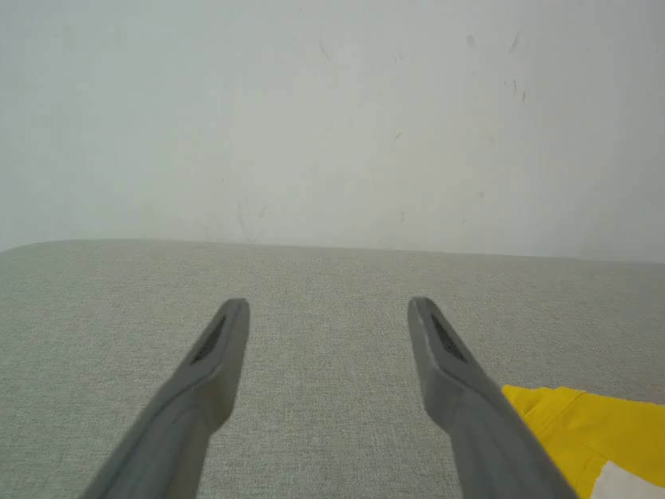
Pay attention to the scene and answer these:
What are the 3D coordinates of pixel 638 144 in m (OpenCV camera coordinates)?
(0.484, -0.167, 0.601)

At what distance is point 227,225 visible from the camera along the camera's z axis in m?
0.633

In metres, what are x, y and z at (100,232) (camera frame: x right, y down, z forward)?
(-0.368, -0.027, 0.629)

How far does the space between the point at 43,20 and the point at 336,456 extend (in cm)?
61.4

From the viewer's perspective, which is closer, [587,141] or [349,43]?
[349,43]

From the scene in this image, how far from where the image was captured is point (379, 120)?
1.866 feet

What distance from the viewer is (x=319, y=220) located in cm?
63.6

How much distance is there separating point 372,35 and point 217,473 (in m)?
0.521

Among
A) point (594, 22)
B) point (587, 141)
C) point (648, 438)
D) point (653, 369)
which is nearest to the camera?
point (648, 438)

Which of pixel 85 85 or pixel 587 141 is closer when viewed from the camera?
pixel 85 85

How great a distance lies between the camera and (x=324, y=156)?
1.935 ft

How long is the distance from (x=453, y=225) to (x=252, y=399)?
492 mm

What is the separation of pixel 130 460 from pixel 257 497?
6.58 inches

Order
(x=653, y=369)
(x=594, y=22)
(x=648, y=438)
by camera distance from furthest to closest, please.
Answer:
(x=594, y=22), (x=653, y=369), (x=648, y=438)

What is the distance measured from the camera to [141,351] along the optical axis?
11.48 inches

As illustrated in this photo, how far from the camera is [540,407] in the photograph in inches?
9.12

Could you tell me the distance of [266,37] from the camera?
515 mm

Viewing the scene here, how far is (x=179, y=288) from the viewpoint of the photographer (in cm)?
37.2

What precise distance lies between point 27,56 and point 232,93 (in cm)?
26.8

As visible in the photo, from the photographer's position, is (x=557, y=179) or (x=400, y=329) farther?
(x=557, y=179)

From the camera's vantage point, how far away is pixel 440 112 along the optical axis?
56.7cm

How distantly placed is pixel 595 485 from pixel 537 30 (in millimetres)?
548

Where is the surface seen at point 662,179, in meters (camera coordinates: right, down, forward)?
(0.551, -0.117, 0.632)
